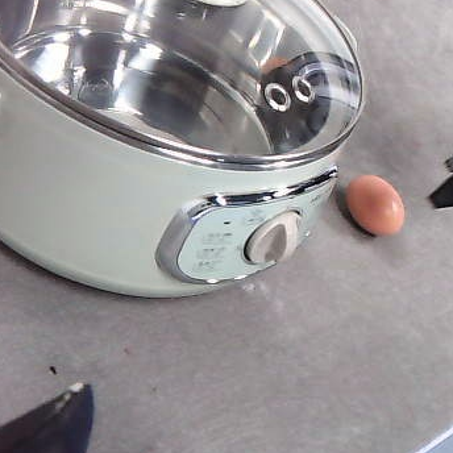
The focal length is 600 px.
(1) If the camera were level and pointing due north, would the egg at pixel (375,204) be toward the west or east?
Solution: East
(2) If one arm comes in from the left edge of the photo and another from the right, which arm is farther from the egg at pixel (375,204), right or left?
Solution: Left
